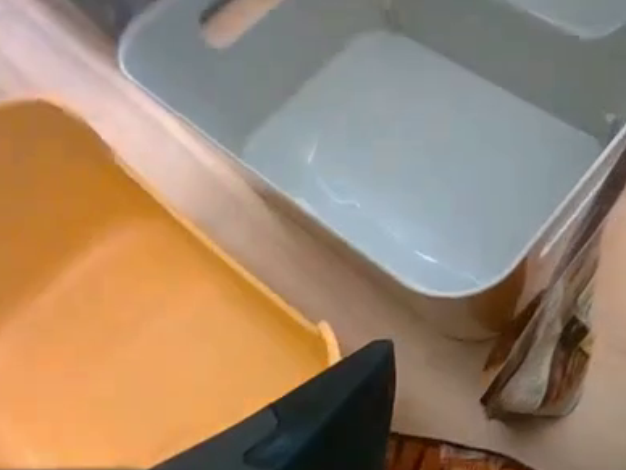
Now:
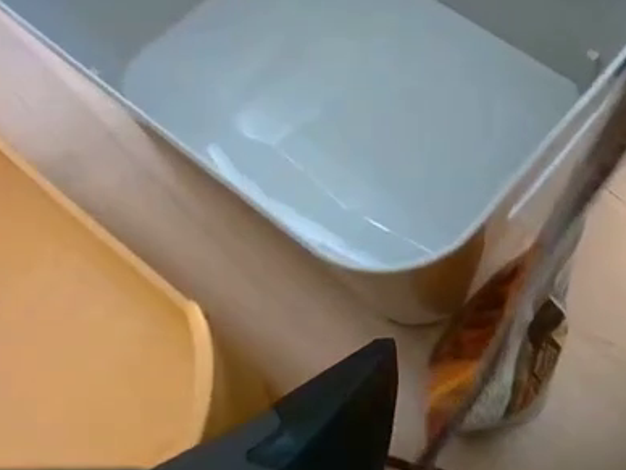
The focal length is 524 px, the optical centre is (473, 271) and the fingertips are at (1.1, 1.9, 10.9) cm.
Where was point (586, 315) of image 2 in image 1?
[610, 330]
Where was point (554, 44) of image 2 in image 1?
[577, 108]
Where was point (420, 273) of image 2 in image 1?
[474, 299]
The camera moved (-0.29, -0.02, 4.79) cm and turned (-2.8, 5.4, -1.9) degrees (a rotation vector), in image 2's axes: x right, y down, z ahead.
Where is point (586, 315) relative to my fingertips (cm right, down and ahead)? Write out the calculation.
Same point in image 1: (610, 330)
Lens distortion: small
Without the rotation = (610, 330) rotated by (2.8, -5.4, 1.9) degrees = (556, 307)
Disparity in x = 556 - 586 = -30 px
Pixels from centre = 556 - 473 = 83 px
Depth = (focal length * move right - pixels from centre * move ahead) / disparity = (524 * (-0.29) - 83 * 4.79) / (-30) = (-151.96 - 397.57) / (-30) = -549.53 / (-30) = 18.3 cm
Right of the camera = (x - centre x) * depth / focal length = (586 - 473) * 18.3 / 524 = 3.9 cm
Down from the camera = (y - centre y) * depth / focal length = (315 - 271) * 18.3 / 524 = 1.5 cm
Offset = (right, down, depth) - fingertips = (3.9, 1.5, 18.3) - (1.1, 1.9, 10.9) = (2.8, -0.4, 7.4) cm
If I closed now, would that point be between the fingertips? no
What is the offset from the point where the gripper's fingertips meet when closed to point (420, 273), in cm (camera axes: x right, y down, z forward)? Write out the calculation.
Same point in image 1: (474, 299)
Lens distortion: small
Without the rotation = (474, 299) rotated by (2.8, -5.4, 1.9) degrees = (424, 273)
Disparity in x = 424 - 420 = 4 px, too small to triangulate
Estimated depth ≈ 12.2 cm
Right of the camera = (x - centre x) * depth / focal length = (420 - 473) * 12.2 / 524 = -1.2 cm
Down from the camera = (y - centre y) * depth / focal length = (273 - 271) * 12.2 / 524 = 0.0 cm
Offset = (right, down, depth) - fingertips = (-1.2, 0.0, 12.2) - (1.1, 1.9, 10.9) = (-2.3, -1.9, 1.3) cm
If I closed now, would that point be between the fingertips? no
